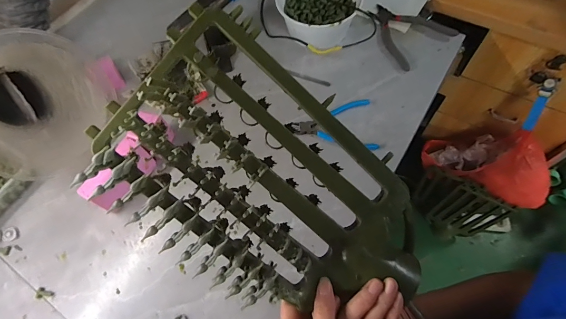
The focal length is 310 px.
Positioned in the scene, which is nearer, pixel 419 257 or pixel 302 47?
pixel 302 47

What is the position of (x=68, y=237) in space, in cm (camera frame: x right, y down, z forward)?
(-34.6, 12.6, 50.3)

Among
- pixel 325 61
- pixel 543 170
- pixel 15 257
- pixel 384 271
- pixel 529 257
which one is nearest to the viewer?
pixel 384 271

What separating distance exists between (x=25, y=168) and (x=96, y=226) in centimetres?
14.3

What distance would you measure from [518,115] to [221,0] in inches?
30.67

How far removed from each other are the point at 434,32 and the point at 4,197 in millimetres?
844

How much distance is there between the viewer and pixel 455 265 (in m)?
1.206

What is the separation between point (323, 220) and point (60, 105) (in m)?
0.536

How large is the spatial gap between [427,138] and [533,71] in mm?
363

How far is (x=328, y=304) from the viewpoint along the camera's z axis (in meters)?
0.314

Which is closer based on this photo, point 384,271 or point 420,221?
point 384,271

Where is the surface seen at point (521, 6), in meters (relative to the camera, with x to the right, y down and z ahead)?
(0.490, -0.313, 0.652)

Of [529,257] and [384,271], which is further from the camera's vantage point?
[529,257]

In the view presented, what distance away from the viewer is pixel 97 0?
78.3 centimetres

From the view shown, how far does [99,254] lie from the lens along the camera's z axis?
0.487 meters

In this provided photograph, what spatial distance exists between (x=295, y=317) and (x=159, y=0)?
0.763 m

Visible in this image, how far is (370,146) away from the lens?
52.8 cm

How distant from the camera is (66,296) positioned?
459mm

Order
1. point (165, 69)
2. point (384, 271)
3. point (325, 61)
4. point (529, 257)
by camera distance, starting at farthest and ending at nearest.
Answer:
point (529, 257), point (325, 61), point (384, 271), point (165, 69)

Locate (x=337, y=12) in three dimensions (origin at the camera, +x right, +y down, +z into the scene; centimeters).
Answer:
(11.1, -30.2, 65.2)

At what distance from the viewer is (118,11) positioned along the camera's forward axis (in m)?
0.760

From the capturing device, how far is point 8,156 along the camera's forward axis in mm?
473

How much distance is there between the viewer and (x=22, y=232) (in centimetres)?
51.1
